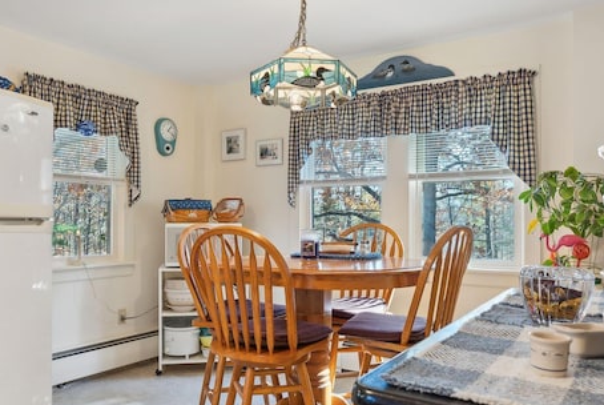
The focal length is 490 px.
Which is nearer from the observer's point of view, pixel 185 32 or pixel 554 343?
pixel 554 343

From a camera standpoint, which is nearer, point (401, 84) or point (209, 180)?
point (401, 84)

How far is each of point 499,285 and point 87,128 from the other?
9.87 ft

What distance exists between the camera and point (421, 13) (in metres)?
3.00

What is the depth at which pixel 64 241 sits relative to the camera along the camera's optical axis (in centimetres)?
348

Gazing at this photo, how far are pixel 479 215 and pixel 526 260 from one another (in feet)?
1.38

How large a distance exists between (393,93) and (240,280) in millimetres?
2207

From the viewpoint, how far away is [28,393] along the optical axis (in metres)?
2.22

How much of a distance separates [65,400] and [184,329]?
2.97 ft

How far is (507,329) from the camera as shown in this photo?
3.02ft

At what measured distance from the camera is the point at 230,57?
3.76 m

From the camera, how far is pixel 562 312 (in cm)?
95

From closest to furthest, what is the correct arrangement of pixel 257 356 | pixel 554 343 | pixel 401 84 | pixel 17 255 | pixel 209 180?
pixel 554 343, pixel 257 356, pixel 17 255, pixel 401 84, pixel 209 180

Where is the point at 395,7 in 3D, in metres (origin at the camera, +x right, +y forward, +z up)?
(0.54, 2.90, 1.13)

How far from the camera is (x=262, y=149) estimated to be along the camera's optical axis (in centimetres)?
422

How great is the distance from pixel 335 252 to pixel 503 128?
4.59 ft

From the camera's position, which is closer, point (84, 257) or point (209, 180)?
point (84, 257)

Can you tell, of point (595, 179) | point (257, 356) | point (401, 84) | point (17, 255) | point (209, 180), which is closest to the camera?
point (257, 356)

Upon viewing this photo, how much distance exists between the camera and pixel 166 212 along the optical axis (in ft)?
12.6

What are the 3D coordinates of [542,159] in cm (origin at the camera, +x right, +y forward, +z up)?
(152, 312, 27)

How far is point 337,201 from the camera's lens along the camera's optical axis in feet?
12.8

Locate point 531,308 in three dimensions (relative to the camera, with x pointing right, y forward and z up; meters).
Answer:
(0.47, 1.00, -0.22)

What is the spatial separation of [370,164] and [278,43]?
111 cm
